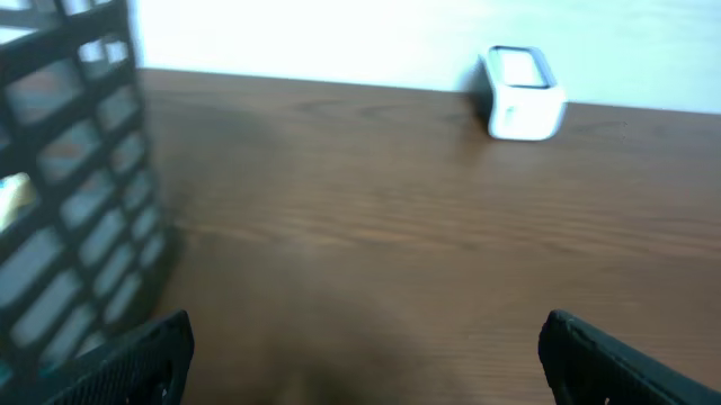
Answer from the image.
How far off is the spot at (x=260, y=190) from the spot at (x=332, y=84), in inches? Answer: Around 10.7 in
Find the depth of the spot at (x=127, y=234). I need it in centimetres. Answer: Around 18.8 cm
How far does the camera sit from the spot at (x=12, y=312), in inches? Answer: Around 4.6 in
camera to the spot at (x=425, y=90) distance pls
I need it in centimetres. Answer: Around 57.5 cm
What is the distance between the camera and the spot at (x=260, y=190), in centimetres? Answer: Around 34.9 cm
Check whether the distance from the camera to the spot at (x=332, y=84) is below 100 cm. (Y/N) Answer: Y
